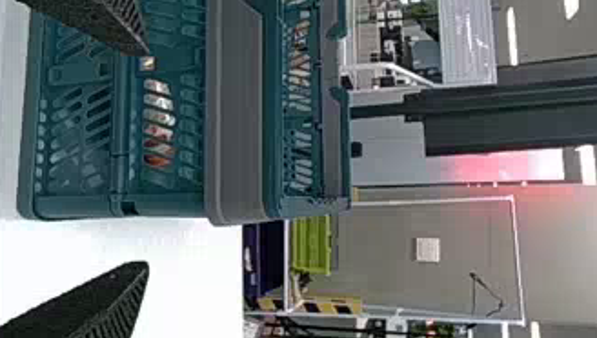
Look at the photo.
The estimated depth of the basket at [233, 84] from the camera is 29.9 cm.
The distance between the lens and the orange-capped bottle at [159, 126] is 33.1 cm.
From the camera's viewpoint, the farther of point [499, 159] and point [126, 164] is point [499, 159].
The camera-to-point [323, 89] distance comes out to 58.3 cm.
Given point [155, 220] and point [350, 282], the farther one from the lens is point [350, 282].
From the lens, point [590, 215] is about 191.7 cm away.
